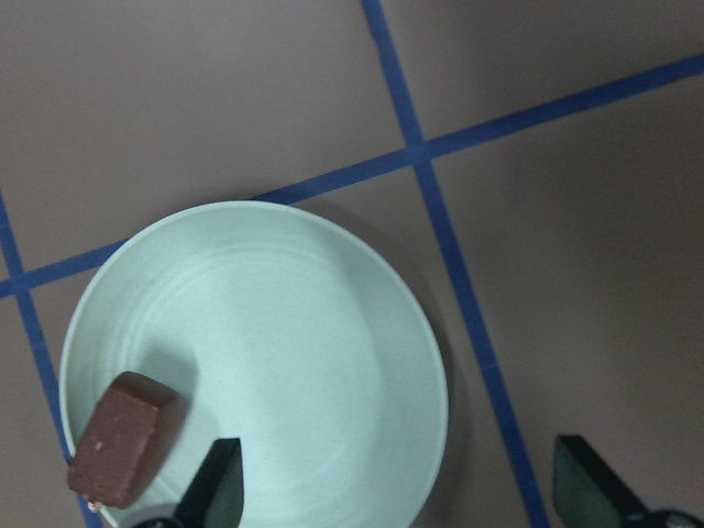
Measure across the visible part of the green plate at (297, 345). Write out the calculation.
Actual size ≈ 19.5 cm
Edge pixels: (62, 364), (441, 364)
Size in pixels = 441 − 62 = 379 px
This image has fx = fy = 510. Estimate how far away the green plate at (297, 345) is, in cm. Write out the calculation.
Distance = focal length × actual size / size in pixels = 510 × 19.5 / 379 = 26.2 cm
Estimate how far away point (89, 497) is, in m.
0.255
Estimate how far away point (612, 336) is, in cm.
25.7
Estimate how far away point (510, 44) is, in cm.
25.9
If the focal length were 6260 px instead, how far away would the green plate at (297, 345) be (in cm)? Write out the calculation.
Distance = focal length × actual size / size in pixels = 6260 × 19.5 / 379 = 322.1 cm
